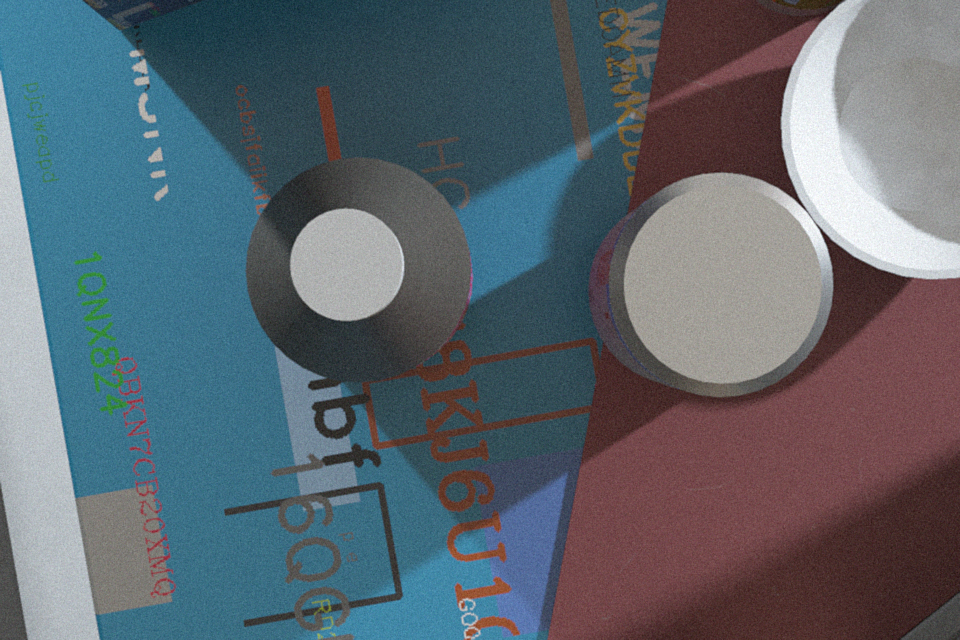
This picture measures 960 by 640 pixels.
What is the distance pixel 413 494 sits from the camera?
71.6 cm

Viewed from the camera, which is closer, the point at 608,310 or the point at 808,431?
the point at 608,310

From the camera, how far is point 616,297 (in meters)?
0.59

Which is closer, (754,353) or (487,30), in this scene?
(754,353)

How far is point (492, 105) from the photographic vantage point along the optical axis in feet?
2.35

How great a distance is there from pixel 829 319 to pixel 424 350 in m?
0.19

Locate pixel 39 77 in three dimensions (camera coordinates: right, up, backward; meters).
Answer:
(-0.156, 0.086, -0.717)

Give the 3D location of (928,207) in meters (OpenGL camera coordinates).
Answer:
(0.157, 0.039, -0.711)

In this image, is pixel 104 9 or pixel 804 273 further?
pixel 104 9

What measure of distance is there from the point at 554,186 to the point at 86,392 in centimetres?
18.1

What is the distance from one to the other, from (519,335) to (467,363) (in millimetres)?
21

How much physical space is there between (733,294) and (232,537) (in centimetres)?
22.1

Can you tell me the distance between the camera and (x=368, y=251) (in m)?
0.54

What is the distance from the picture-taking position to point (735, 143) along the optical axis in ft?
2.35

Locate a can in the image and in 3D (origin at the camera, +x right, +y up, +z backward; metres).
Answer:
[713,286], at (0.068, 0.010, -0.592)

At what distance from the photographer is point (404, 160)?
0.72 metres

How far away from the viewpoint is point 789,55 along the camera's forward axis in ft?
2.35

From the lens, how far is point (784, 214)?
0.59 meters
